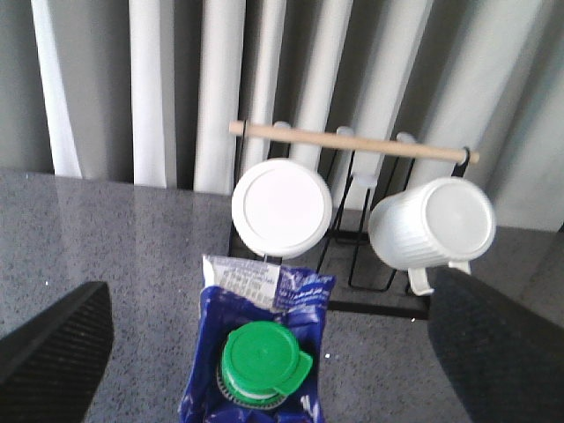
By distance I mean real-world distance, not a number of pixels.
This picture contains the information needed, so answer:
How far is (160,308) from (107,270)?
81 mm

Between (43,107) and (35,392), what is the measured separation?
586mm

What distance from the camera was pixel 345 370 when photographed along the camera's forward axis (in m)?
0.41

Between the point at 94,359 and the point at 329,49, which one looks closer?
the point at 94,359

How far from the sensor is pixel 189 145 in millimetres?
585

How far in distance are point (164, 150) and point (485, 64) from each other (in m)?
0.41

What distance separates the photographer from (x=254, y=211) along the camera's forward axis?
1.208 feet

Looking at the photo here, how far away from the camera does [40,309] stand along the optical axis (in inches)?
16.30

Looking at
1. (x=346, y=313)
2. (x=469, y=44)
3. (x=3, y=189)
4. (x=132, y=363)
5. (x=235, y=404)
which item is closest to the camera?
(x=235, y=404)

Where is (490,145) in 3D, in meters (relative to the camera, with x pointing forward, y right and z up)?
(0.610, 0.291, 0.065)

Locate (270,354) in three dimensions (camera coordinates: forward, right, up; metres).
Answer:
(0.174, -0.005, -0.065)

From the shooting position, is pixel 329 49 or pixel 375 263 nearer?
pixel 329 49

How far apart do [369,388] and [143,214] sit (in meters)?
0.34

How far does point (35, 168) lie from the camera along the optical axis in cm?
60.9

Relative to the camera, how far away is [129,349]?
392 mm

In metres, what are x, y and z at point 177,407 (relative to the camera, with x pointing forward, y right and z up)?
(0.356, -0.086, -0.176)

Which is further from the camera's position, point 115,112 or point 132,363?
point 115,112

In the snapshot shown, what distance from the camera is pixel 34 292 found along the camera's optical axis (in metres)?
0.43

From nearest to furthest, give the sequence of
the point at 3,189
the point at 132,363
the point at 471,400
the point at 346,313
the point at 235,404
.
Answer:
the point at 471,400, the point at 235,404, the point at 132,363, the point at 346,313, the point at 3,189

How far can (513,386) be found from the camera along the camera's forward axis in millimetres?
73

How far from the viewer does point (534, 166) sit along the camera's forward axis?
2.018 ft

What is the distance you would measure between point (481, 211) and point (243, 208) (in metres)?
0.21

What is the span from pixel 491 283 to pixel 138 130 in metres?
0.48
